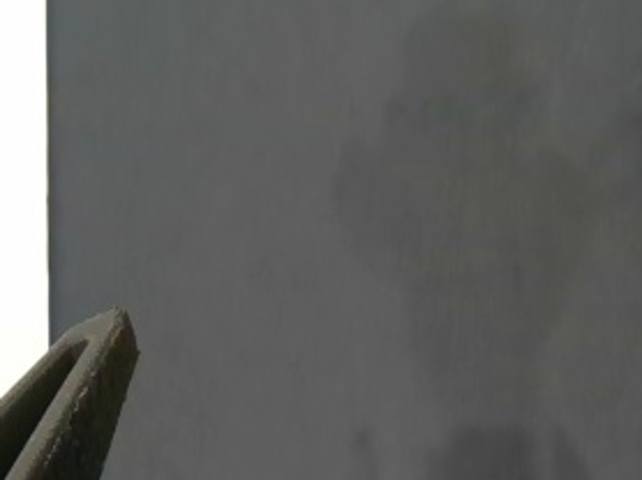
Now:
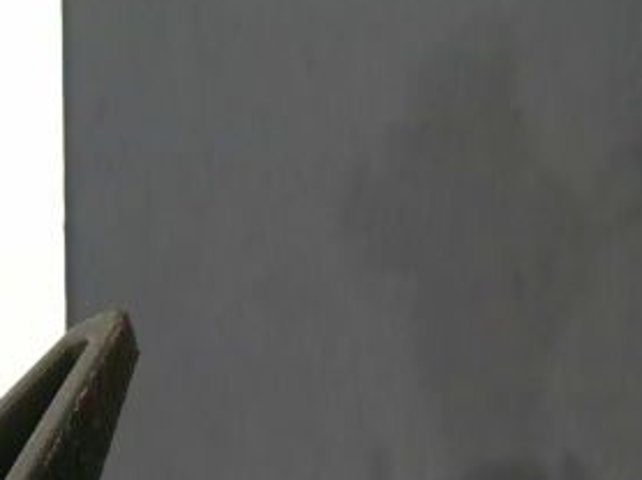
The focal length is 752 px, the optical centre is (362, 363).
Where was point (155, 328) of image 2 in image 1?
[146, 313]
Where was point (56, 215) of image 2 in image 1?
[41, 187]
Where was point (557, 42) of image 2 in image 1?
[568, 20]
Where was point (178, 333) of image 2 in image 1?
[167, 314]
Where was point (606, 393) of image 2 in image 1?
[604, 389]
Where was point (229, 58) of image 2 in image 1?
[224, 26]
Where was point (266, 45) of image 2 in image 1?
[263, 13]
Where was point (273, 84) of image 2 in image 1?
[269, 55]
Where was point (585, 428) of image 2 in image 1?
[581, 423]
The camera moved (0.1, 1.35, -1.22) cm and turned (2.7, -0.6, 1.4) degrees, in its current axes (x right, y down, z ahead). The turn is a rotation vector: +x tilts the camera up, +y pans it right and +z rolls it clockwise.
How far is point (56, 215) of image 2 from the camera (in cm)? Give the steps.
Same point in image 1: (41, 187)
Lens distortion: small
With the camera's turn undone = (41, 187) rotated by (-2.7, 0.6, -1.4) degrees = (50, 232)
Parallax in y = 232 - 215 = 17 px
Pixels from centre = 232 - 363 = -131 px
Depth = (focal length * move down - pixels from centre * move ahead) / parallax = (752 * 1.35 - (-131) * (-1.22)) / 17 = (1015.2 - 159.82) / 17 = 855.38 / 17 = 50.3 cm
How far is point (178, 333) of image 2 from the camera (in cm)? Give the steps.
Same point in image 1: (167, 314)
Lens distortion: small
With the camera's turn undone = (167, 314) rotated by (-2.7, 0.6, -1.4) degrees = (175, 354)
Parallax in y = 354 - 333 = 21 px
Pixels from centre = 354 - 363 = -9 px
Depth = (focal length * move down - pixels from centre * move ahead) / parallax = (752 * 1.35 - (-9) * (-1.22)) / 21 = (1015.2 - 10.98) / 21 = 1004.22 / 21 = 47.8 cm
